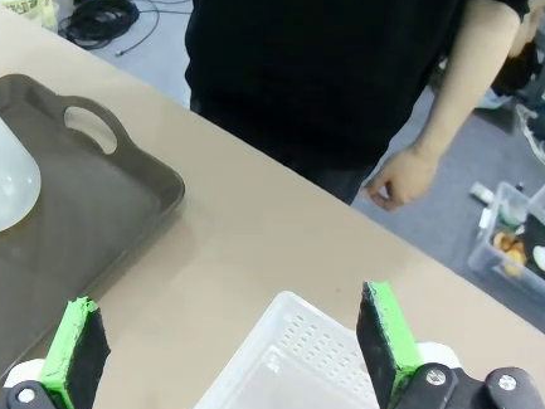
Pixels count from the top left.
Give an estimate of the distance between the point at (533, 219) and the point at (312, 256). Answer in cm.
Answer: Roughly 152.9 cm
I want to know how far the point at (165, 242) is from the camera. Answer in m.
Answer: Roughly 0.416 m
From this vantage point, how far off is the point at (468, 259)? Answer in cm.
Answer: Roughly 157.2 cm
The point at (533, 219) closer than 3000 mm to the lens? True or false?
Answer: True
